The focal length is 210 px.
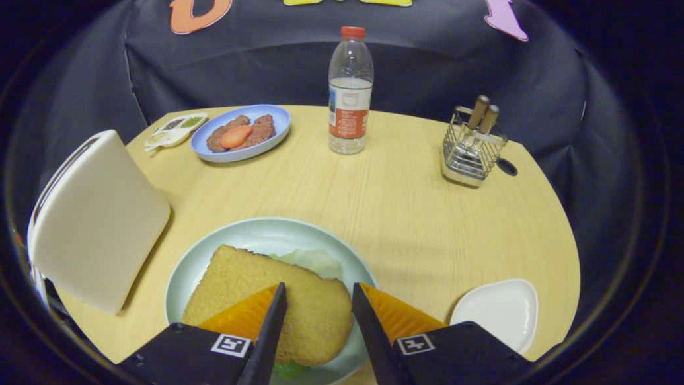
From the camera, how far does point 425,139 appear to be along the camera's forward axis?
1.377ft

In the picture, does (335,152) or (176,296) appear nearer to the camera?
(176,296)

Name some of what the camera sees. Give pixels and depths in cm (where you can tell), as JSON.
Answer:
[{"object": "pale green plate", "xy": [203, 264]}, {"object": "small condiment dish", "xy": [177, 130], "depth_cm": 38.8}, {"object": "wire holder", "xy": [471, 151]}, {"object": "small white tray", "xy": [501, 310]}, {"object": "water bottle", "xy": [350, 92]}, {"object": "blue plate", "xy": [276, 122], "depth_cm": 41.5}]

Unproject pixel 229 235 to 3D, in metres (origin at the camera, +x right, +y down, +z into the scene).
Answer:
(-0.124, 0.055, 0.208)

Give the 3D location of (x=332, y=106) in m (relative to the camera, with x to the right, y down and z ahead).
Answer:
(-0.011, -0.148, 0.294)

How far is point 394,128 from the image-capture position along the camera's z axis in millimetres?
452

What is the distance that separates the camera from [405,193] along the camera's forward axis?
0.30 meters

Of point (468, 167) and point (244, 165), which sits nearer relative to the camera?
point (468, 167)

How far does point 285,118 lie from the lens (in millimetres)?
409

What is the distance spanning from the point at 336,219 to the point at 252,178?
15.3 cm

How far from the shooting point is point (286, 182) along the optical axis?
0.30 m

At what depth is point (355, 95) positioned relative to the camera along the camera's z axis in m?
0.27

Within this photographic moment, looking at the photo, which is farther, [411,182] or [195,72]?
[195,72]

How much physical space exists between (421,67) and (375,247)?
570 millimetres

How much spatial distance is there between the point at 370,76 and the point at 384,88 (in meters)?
0.35

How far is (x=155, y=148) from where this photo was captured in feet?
1.20

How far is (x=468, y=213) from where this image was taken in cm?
27.0

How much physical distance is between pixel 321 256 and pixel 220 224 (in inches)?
5.71
